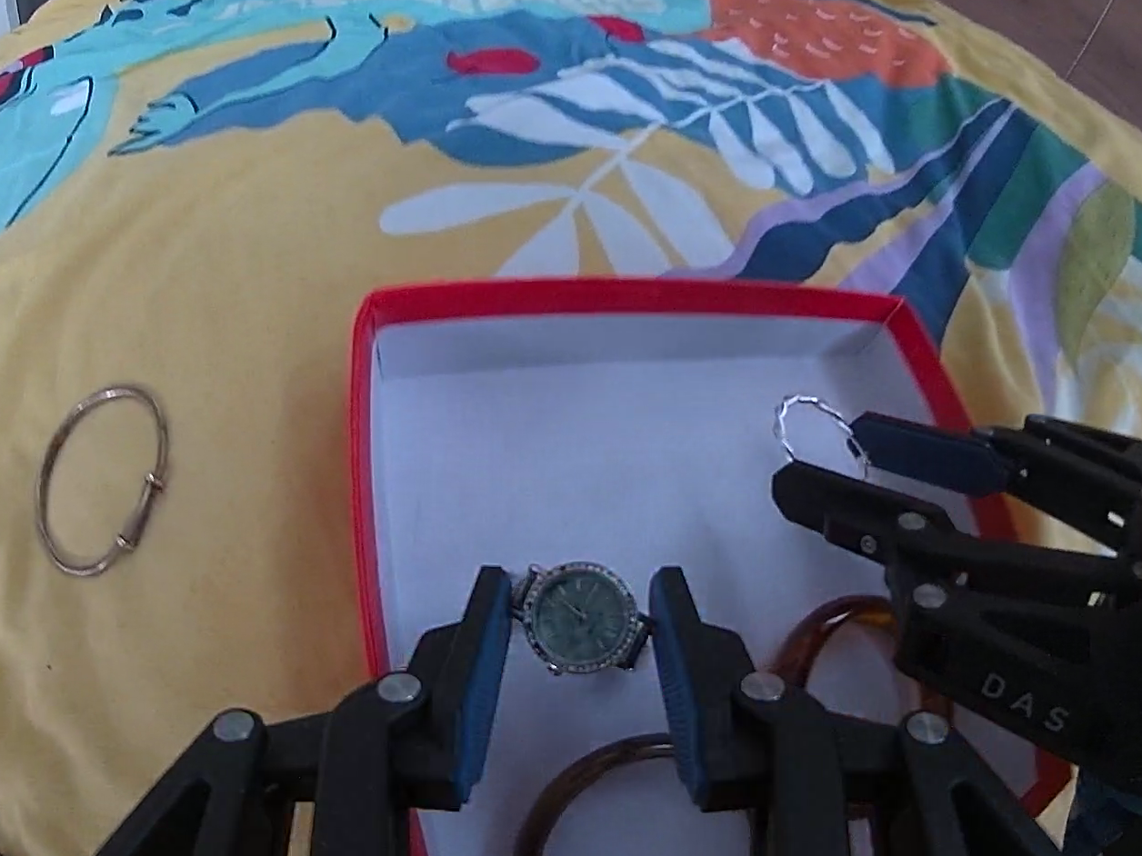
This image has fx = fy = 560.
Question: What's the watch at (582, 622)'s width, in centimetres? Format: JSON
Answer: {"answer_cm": 2.4}

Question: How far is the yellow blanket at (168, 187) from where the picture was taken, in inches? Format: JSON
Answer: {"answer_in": 7.7}

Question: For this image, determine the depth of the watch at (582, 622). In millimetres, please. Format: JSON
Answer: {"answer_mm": 110}

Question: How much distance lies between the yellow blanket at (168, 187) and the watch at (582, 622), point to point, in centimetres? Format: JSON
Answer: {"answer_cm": 27.2}

